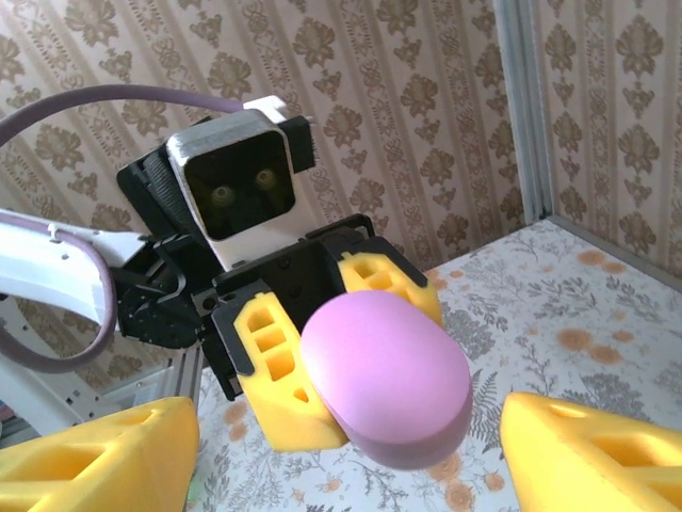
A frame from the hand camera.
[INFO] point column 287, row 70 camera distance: 65.5 centimetres
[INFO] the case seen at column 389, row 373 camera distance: 11.7 centimetres
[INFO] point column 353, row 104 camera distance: 69.8 centimetres
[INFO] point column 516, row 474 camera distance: 8.7 centimetres
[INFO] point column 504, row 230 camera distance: 87.2 centimetres
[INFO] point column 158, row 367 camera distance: 82.0 centimetres
